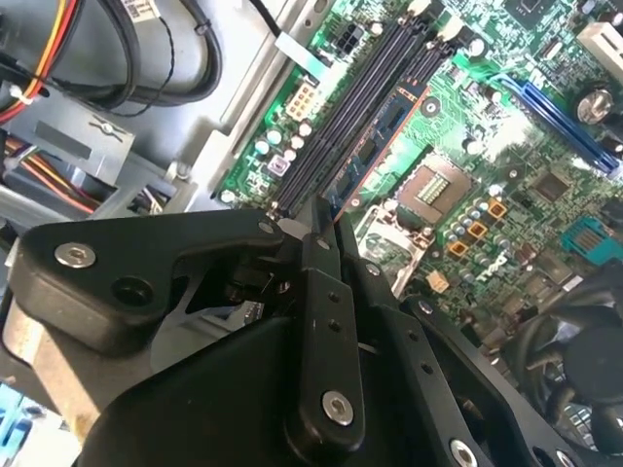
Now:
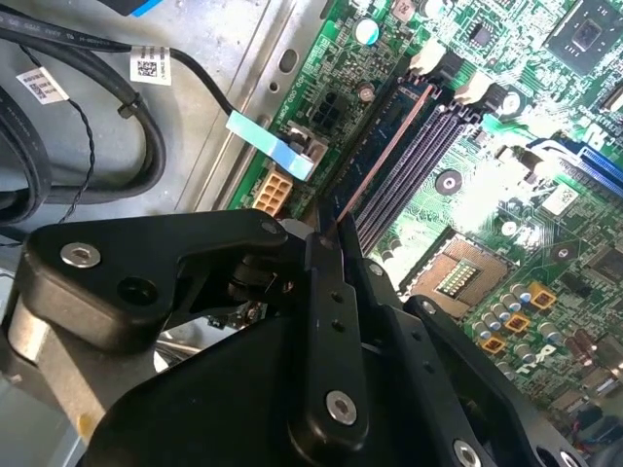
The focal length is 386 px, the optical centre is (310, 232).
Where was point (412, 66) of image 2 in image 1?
[409, 9]
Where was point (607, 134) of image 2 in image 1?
[546, 78]
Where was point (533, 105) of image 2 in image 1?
[493, 50]
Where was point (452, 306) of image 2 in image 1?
[428, 213]
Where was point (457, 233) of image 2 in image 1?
[434, 148]
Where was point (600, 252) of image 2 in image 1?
[540, 175]
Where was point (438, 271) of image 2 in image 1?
[419, 181]
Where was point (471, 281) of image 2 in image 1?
[444, 192]
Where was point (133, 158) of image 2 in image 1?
[195, 72]
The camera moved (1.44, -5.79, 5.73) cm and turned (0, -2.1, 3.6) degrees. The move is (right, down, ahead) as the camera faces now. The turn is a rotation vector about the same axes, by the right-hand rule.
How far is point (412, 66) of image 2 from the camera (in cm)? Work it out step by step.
Same point in image 1: (409, 9)
Lens distortion: small
Without the rotation = (409, 9) rotated by (0, 2.1, -3.6) degrees = (410, 1)
Disparity in y = 1 - 66 = -65 px
Pixels from centre = 1 - 232 = -231 px
Depth = (focal length * move down - pixels from centre * move ahead) / disparity = (386 * (-5.79) - (-231) * 5.73) / (-65) = (-2234.94 - (-1323.63)) / (-65) = -911.31 / (-65) = 14.0 cm
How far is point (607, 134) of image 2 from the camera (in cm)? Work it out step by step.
Same point in image 1: (546, 78)
Lens distortion: small
Without the rotation = (546, 78) rotated by (0, 2.1, -3.6) degrees = (555, 59)
Disparity in y = 59 - 134 = -75 px
Pixels from centre = 59 - 232 = -173 px
Depth = (focal length * move down - pixels from centre * move ahead) / disparity = (386 * (-5.79) - (-173) * 5.73) / (-75) = (-2234.94 - (-991.29)) / (-75) = -1243.65 / (-75) = 16.6 cm
